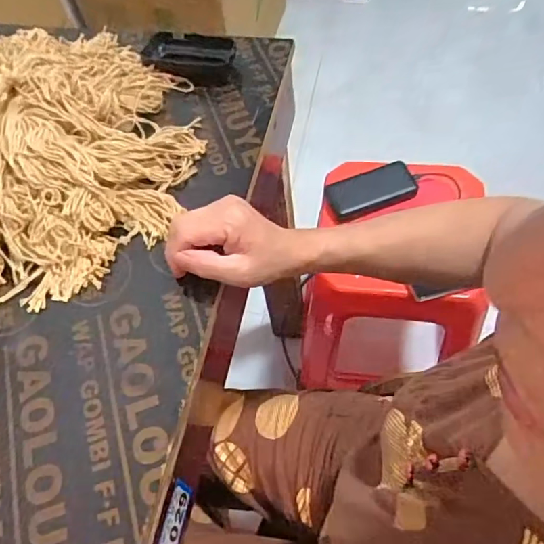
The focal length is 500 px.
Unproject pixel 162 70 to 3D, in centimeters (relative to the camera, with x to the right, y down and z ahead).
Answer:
(-12.9, -23.7, 58.5)

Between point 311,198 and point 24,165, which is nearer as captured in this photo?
point 24,165

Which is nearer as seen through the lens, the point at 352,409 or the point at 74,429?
the point at 74,429

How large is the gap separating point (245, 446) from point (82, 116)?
1.380 ft

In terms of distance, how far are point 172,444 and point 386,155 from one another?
1937mm

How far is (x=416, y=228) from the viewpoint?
46.8 centimetres

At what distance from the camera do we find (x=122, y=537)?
0.35m

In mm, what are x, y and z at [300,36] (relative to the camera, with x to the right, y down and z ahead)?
(106, -889, 1878)

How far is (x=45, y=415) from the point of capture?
0.40 metres

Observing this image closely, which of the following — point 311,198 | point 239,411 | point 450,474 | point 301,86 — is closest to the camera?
point 450,474

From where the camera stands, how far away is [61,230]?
46.2 centimetres

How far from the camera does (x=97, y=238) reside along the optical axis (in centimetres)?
47.6

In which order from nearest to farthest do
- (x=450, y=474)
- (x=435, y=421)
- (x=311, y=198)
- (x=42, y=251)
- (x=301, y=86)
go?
(x=450, y=474) → (x=435, y=421) → (x=42, y=251) → (x=301, y=86) → (x=311, y=198)

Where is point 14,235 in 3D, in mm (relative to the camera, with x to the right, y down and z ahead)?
(-242, -35, 469)

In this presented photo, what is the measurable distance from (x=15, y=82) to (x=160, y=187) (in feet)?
0.63

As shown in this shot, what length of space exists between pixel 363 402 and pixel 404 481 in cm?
25.5

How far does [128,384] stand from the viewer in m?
0.41

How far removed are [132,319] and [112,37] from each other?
16.43 inches

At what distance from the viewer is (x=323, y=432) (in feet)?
1.89

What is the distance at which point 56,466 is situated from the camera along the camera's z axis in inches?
14.92

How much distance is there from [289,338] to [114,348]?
34.27 inches

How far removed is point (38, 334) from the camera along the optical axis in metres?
0.44

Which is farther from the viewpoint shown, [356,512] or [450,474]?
[356,512]
